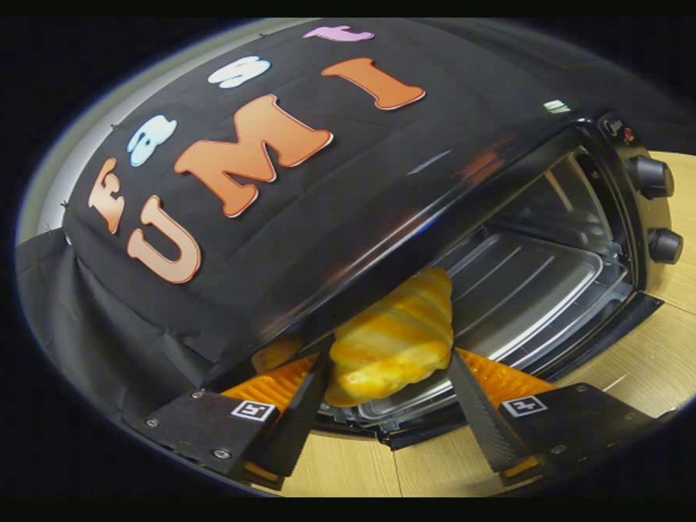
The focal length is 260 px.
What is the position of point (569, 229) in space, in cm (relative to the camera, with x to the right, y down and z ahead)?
(17.0, -3.1, 14.3)

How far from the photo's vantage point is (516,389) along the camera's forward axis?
0.246 ft

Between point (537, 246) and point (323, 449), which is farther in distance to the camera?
point (323, 449)

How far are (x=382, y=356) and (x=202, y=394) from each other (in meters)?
0.09

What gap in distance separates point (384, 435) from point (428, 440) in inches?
1.76

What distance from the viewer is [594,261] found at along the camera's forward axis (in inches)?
4.90

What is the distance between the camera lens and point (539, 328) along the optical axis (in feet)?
0.45

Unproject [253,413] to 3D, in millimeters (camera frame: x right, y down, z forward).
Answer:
(-35, 58, 68)

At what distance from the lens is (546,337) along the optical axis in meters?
0.15

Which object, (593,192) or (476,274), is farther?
(476,274)

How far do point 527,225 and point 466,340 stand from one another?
145 millimetres

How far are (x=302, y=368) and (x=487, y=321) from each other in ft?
0.49

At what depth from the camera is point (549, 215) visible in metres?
0.16

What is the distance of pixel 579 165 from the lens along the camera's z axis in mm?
98

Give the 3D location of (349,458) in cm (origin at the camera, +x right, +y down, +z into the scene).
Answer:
(-1.2, 28.1, 22.8)

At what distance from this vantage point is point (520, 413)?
0.176 ft

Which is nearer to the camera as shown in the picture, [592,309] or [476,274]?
[592,309]

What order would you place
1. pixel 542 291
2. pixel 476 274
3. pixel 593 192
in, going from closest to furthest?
pixel 593 192 < pixel 542 291 < pixel 476 274

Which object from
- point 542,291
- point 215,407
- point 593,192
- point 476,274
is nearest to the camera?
point 215,407

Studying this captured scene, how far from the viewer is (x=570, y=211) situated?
0.428 ft

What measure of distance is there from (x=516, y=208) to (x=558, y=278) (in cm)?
9.6

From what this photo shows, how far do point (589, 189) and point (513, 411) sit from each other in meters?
0.15

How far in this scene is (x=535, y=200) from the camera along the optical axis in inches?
6.52
